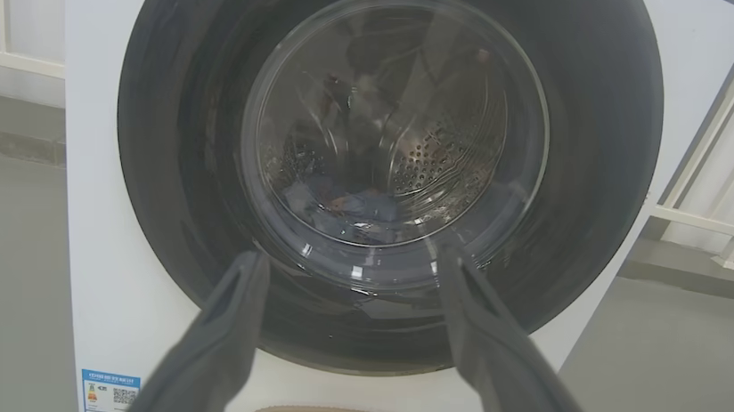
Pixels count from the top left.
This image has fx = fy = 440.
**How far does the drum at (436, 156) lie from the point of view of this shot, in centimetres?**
46

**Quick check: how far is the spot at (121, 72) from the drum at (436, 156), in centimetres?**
30

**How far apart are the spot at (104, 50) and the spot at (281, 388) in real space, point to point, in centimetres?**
43

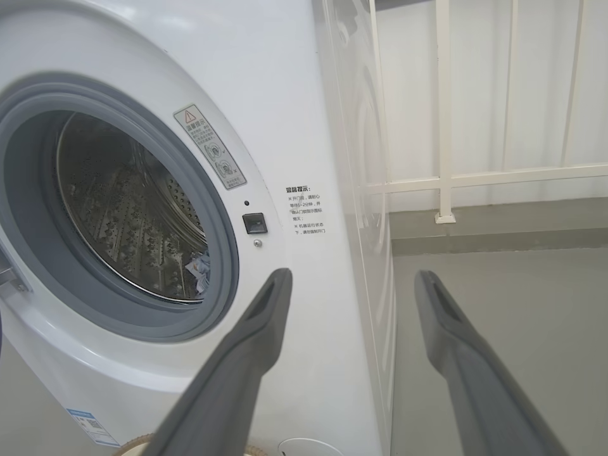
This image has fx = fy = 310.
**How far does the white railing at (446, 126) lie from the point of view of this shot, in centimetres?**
107

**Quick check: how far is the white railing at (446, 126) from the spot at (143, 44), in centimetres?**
103

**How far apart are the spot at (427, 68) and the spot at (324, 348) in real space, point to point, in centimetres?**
109

